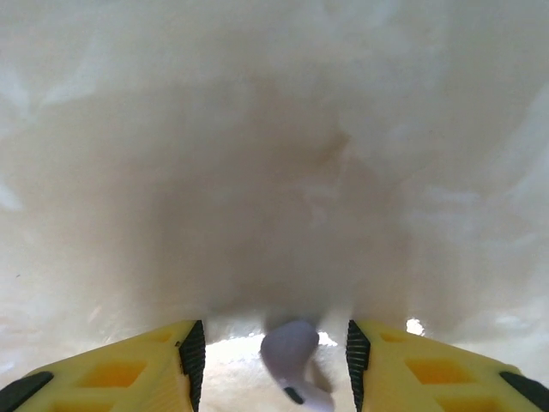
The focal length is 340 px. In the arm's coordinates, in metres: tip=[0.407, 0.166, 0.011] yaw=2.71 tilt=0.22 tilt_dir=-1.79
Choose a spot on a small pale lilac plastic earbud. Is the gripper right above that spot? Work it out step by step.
Small pale lilac plastic earbud: at (288, 347)
Where the gripper would land: (276, 337)
Offset right in the picture ≈ 0.003 m
Offset up in the picture ≈ -0.003 m
Picture right, in the arm's axes = (cos(yaw), sin(yaw)) = (cos(2.71), sin(2.71)) = (-0.908, 0.418)
Picture up, in the arm's axes = (-sin(yaw), cos(yaw)) = (-0.418, -0.908)
Move = offset right × picture right + offset up × picture up = 0.003 × (-0.908, 0.418) + (-0.003) × (-0.418, -0.908) = (-0.001, 0.004) m
Target = tip + move = (0.407, 0.166) + (-0.001, 0.004) = (0.406, 0.170) m
Length of the move = √((-0.001)² + 0.004²) = 0.004 m
Lined up (within 0.02 m)? 0.004 < 0.02, so yes
